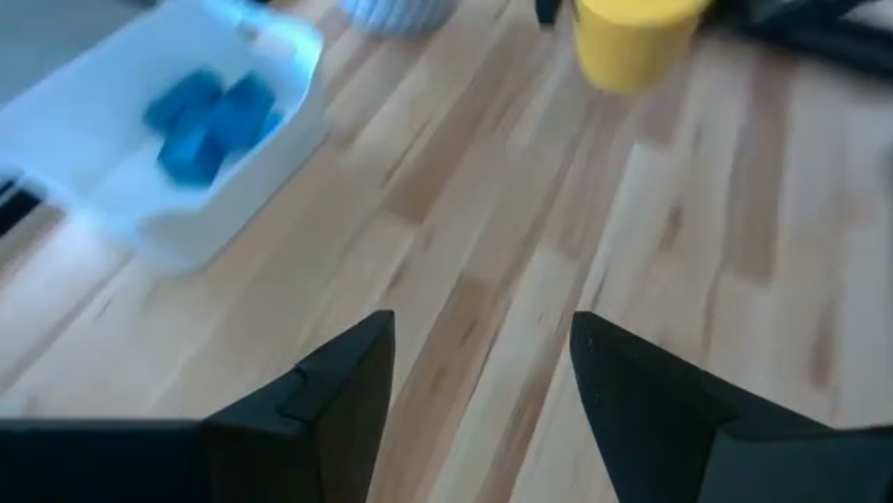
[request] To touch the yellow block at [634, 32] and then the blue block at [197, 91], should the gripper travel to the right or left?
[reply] left
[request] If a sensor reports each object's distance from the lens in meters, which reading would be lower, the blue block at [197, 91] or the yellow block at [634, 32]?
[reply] the yellow block
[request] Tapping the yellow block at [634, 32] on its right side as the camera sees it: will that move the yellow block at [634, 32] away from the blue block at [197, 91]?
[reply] no
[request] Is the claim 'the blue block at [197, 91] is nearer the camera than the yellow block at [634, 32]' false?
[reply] yes
